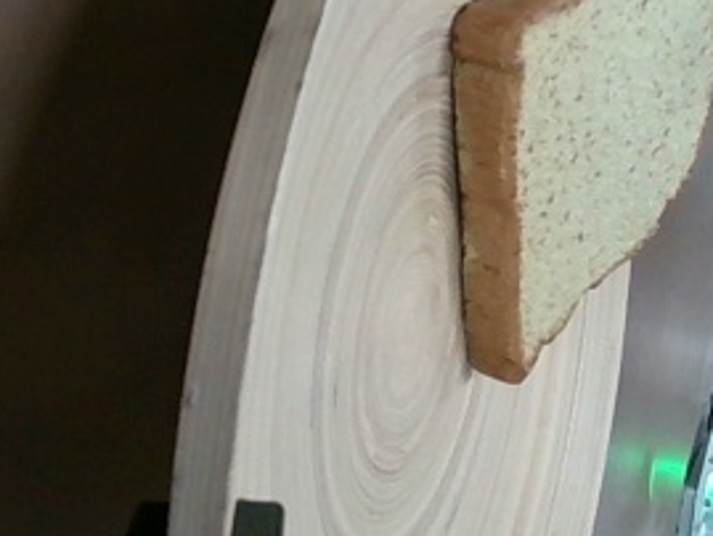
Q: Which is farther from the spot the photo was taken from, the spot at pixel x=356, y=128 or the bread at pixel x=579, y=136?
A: the bread at pixel x=579, y=136
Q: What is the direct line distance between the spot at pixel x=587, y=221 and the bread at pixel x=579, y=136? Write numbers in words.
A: three centimetres
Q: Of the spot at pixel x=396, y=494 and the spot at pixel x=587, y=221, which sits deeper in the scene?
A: the spot at pixel x=587, y=221
